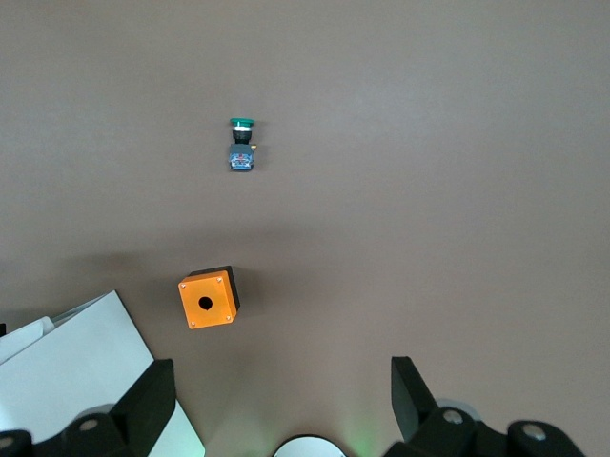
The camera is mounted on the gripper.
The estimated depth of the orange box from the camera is 574 millimeters.
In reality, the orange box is 83 millimeters wide.
